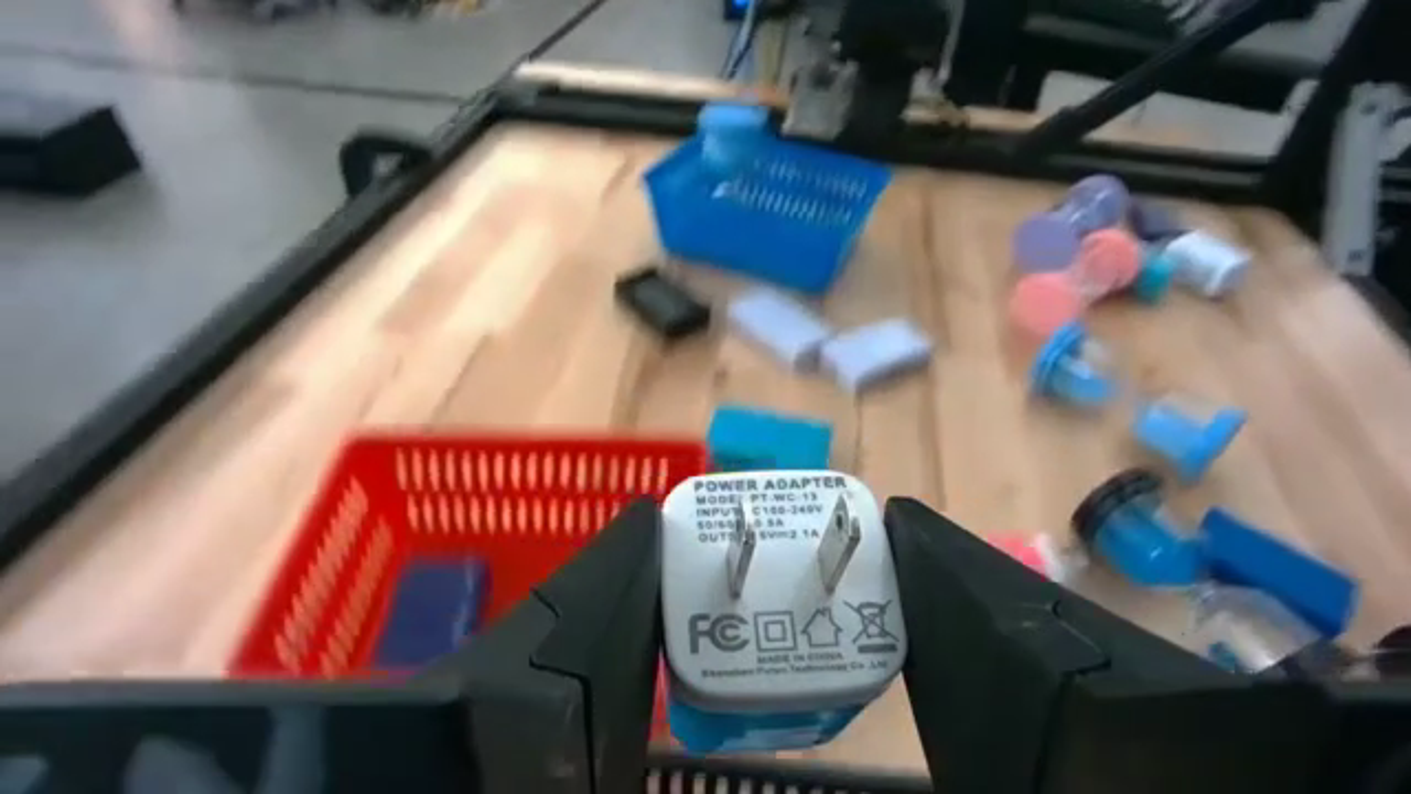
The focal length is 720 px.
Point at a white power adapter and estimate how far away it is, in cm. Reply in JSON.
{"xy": [772, 578], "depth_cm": 9.5}
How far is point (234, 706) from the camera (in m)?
0.035
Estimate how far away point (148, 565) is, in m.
0.309
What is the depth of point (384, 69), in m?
3.171
